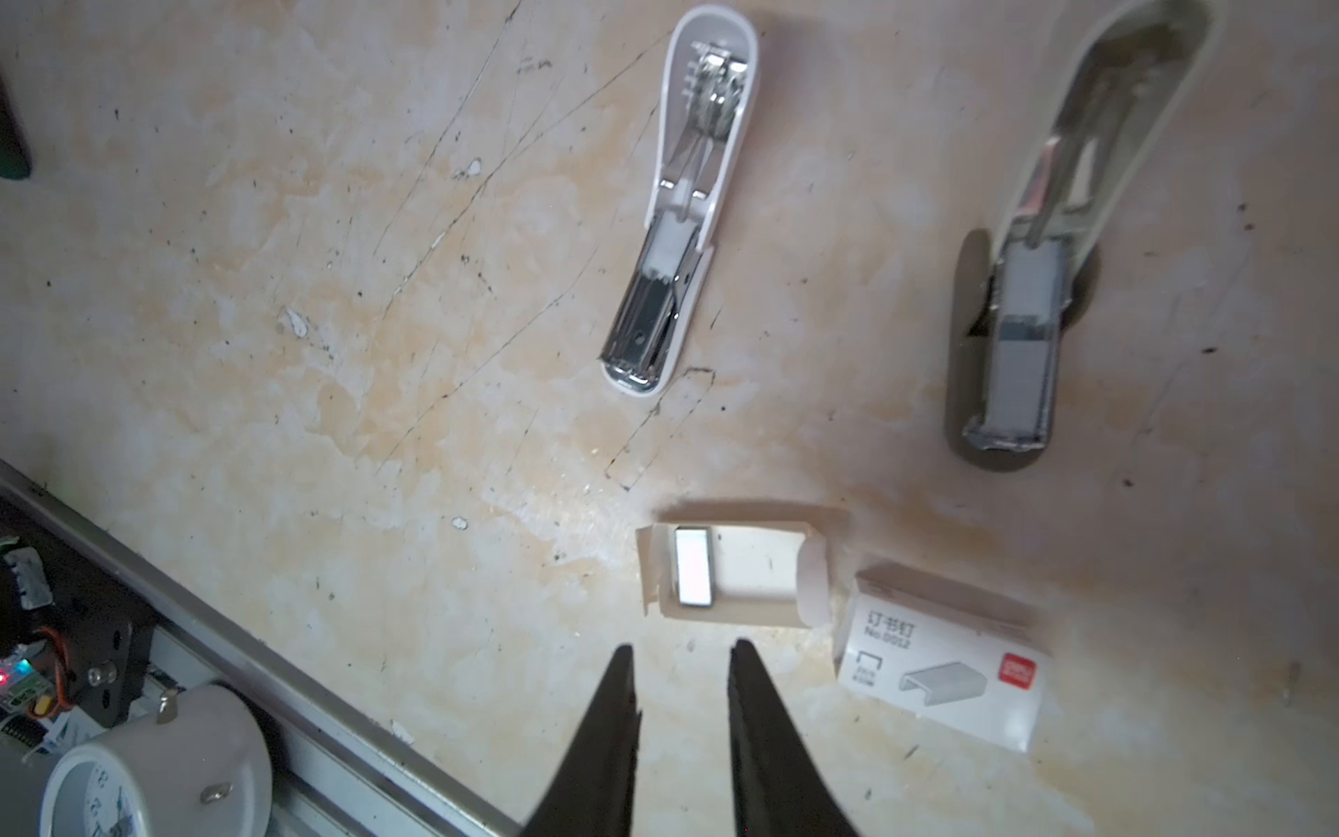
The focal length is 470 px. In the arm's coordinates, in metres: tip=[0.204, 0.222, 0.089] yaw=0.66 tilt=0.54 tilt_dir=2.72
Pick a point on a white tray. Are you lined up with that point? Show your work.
White tray: pixel (760, 580)
Spot straight below the gripper: (733, 558)
Error right in the picture ≈ 0.009 m
Error up in the picture ≈ -0.006 m
Picture right, in the arm's axes = (cos(yaw), sin(yaw)) = (cos(0.66), sin(0.66)) = (0.790, 0.613)
Picture up, in the arm's axes = (-sin(yaw), cos(yaw)) = (-0.613, 0.790)
Move = error right × picture right + error up × picture up = 0.009 × (0.790, 0.613) + (-0.006) × (-0.613, 0.790) = (0.011, 0.001) m
Goal = tip + move = (0.204, 0.222) + (0.011, 0.001) = (0.215, 0.223) m
Distance to move = √(0.011² + 0.001²) = 0.011 m
Lined up (within 0.02 m)? 0.011 < 0.02, so yes
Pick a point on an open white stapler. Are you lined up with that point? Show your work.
Open white stapler: pixel (681, 218)
Spot straight below the gripper: (733, 558)
Error right in the picture ≈ -0.015 m
Error up in the picture ≈ 0.111 m
Picture right, in the arm's axes = (cos(yaw), sin(yaw)) = (cos(0.66), sin(0.66)) = (0.790, 0.613)
Picture up, in the arm's axes = (-sin(yaw), cos(yaw)) = (-0.613, 0.790)
Move = error right × picture right + error up × picture up = -0.015 × (0.790, 0.613) + 0.111 × (-0.613, 0.790) = (-0.080, 0.078) m
Goal = tip + move = (0.204, 0.222) + (-0.080, 0.078) = (0.124, 0.300) m
Distance to move = √((-0.080)² + 0.078²) = 0.112 m
Lined up (within 0.02 m)? 0.112 ≥ 0.02, so no
